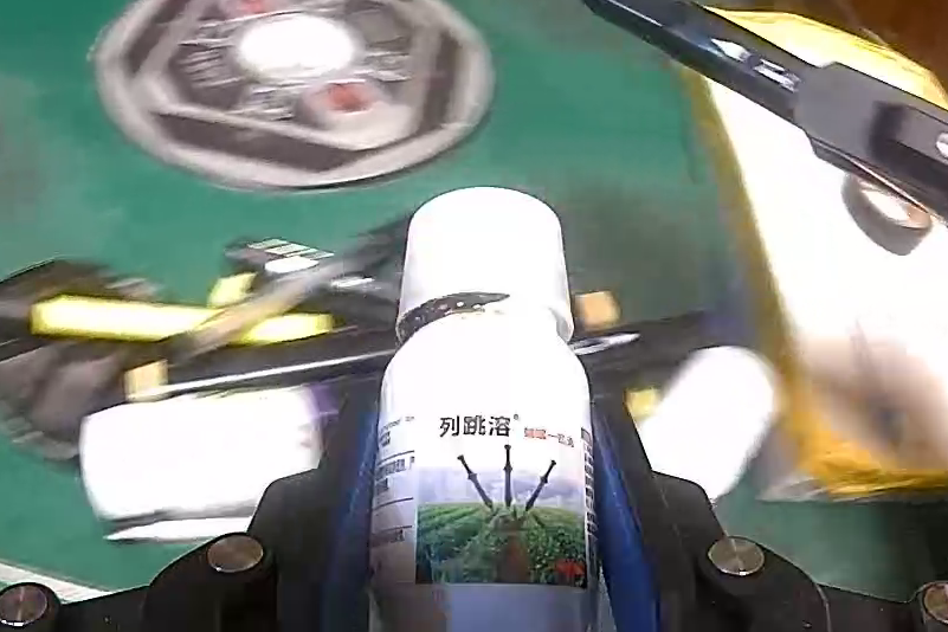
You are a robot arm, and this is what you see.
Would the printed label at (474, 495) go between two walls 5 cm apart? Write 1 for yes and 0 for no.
1
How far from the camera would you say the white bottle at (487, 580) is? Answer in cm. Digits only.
8.7
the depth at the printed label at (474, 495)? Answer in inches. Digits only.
3.6
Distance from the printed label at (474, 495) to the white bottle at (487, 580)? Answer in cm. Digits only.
1.2
